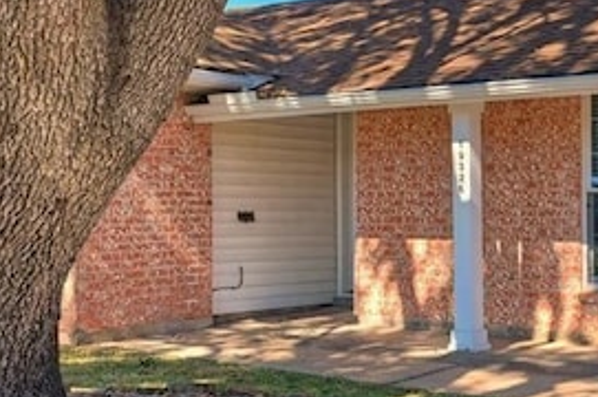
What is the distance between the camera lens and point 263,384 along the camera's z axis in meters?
7.66

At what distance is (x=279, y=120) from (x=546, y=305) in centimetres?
430

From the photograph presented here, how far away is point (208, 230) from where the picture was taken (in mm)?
11416

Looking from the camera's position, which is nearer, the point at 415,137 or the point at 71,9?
the point at 71,9

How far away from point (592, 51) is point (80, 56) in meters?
5.89

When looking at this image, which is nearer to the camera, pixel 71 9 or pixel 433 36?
pixel 71 9

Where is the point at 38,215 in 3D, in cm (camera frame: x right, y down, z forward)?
(-98, 6, 405)

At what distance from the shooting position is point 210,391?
6.52 m

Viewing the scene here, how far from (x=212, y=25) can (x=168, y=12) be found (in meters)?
0.22

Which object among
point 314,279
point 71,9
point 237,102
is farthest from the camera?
point 314,279

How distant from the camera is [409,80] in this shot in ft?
31.5

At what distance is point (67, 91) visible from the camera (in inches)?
151

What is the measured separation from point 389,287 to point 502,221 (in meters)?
1.63

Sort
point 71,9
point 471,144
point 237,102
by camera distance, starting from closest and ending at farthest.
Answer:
point 71,9 → point 471,144 → point 237,102

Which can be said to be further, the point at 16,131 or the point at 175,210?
the point at 175,210

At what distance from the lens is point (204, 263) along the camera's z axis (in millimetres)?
11388

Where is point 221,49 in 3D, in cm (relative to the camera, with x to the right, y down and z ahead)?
(-86, -171, 1183)

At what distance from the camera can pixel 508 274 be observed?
9.88 metres

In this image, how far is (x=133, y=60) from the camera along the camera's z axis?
13.3 ft

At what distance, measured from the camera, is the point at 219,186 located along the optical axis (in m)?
11.6

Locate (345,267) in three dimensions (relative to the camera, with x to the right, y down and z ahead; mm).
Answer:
(622, 920, 13341)

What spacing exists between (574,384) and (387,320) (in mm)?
3748

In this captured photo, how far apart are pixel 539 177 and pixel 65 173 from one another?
6425 mm
